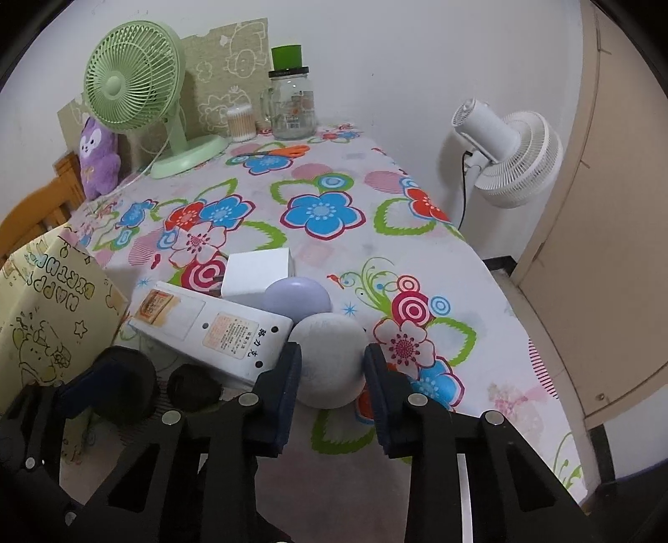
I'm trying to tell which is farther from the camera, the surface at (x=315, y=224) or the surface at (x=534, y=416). The surface at (x=315, y=224).
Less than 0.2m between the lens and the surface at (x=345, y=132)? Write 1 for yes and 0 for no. 0
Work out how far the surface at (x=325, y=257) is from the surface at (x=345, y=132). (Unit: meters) 0.359m.
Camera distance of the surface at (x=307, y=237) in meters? 0.220m.
